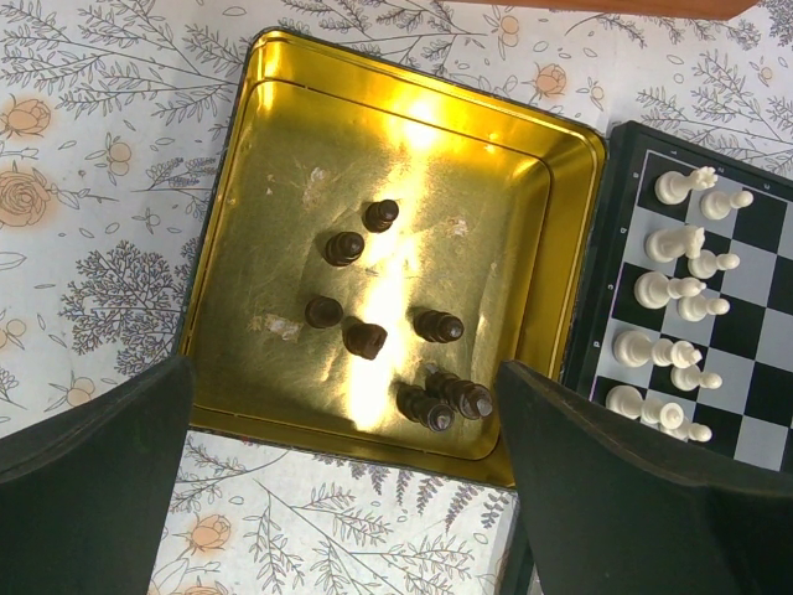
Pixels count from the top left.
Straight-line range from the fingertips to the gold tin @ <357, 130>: 164 millimeters.
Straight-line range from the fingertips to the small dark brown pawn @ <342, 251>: 116 millimeters.
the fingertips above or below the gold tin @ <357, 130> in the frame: Below.
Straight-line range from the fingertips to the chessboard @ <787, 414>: 296 millimeters.
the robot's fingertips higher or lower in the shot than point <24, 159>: Lower.
